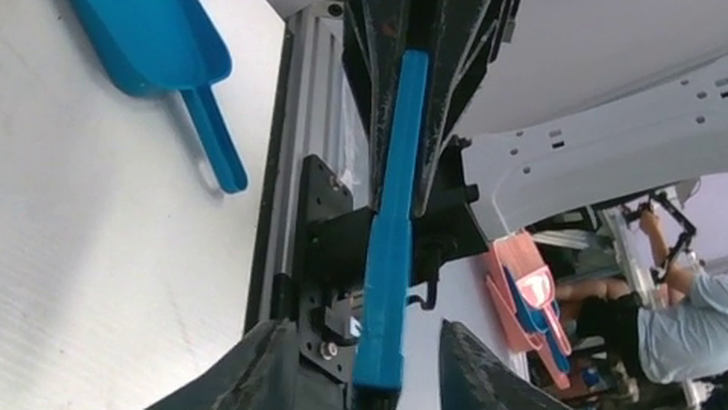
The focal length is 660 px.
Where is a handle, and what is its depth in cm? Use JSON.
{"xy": [200, 102], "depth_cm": 42.8}
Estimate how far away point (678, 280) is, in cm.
253.4
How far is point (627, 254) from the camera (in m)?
2.61
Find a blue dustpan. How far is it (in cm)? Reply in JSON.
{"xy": [156, 38], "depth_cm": 42.9}
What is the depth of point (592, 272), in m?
2.75
